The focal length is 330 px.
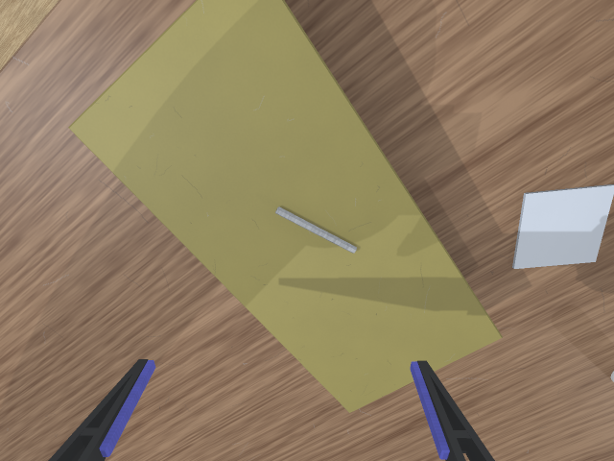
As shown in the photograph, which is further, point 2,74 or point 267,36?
point 2,74

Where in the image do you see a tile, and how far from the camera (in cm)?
[562, 226], 22.4 cm

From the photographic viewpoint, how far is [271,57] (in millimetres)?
135

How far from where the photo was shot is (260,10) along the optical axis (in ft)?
0.421

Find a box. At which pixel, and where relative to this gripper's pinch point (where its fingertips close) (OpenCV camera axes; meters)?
[301, 151], offset (0.007, -0.085, 0.026)

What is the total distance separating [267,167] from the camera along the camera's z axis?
6.02 inches

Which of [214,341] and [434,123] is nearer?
[434,123]

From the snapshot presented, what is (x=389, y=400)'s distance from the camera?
293 mm

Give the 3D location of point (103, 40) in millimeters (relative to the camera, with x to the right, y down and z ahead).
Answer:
(-113, -105, 185)

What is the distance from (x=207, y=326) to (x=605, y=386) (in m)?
0.339

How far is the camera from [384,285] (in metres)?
0.178

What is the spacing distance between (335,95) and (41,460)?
0.440 m

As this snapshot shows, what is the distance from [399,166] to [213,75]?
4.88 inches

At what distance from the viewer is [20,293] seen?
9.92 inches

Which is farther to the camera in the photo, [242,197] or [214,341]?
[214,341]

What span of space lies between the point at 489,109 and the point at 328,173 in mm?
116

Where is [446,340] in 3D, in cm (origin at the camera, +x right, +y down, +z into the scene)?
(8.0, 6.3, 19.2)

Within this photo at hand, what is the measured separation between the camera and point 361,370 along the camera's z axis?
7.94 inches

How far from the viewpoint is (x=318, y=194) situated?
15.8cm
